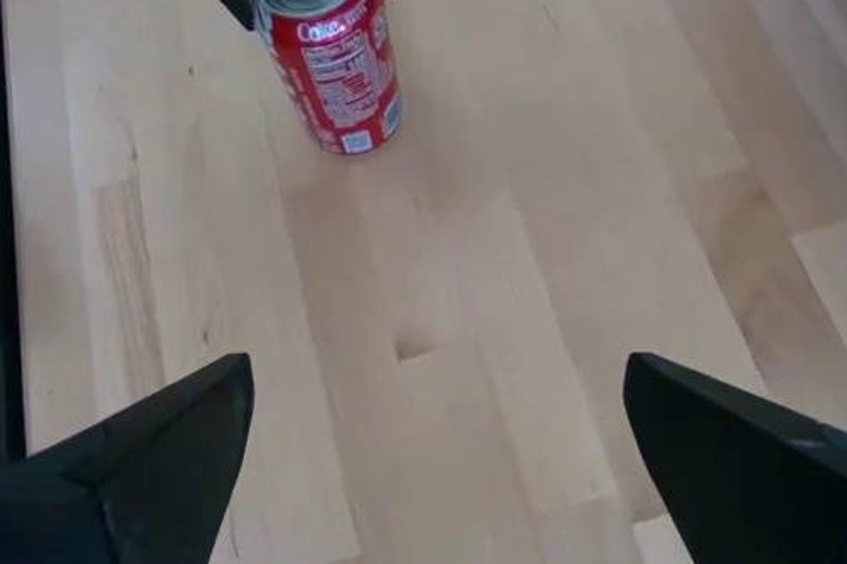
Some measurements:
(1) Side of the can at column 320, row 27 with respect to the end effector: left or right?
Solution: left
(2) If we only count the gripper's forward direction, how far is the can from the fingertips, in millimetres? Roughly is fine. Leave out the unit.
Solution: 186
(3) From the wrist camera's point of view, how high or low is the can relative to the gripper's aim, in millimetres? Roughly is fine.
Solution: up by 83
